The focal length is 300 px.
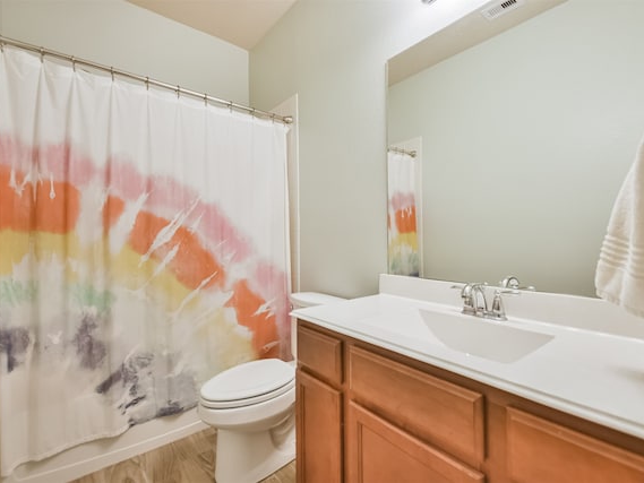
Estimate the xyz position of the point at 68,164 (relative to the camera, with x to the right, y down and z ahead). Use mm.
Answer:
(-1191, -365, 1479)

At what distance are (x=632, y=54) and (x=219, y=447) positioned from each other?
208 centimetres

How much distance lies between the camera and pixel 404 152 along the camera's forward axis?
1346 millimetres

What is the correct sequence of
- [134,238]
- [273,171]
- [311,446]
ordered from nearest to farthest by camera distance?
[311,446] → [134,238] → [273,171]

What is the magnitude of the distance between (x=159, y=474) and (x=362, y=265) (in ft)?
4.74

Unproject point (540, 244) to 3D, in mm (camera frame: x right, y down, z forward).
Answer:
(722, 11, 946)

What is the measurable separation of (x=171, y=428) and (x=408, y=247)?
1.68 m

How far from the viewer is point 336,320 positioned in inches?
39.9

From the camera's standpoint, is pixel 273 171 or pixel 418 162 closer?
pixel 418 162

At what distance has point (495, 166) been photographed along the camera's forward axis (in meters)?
1.07

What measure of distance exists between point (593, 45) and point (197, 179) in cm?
182

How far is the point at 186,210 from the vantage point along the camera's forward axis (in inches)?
69.6

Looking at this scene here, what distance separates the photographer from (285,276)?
6.87 feet

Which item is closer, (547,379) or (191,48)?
(547,379)

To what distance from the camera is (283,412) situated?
1.42 meters

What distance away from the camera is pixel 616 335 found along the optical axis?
0.77 m

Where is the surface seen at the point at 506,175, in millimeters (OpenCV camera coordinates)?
(664, -236, 1035)

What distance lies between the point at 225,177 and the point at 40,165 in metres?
0.82

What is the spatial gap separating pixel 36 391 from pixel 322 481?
1.35m

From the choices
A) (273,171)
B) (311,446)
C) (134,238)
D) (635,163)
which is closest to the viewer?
(635,163)

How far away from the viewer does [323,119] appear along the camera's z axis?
70.1 inches

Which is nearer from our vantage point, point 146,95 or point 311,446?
point 311,446

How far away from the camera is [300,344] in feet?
3.75
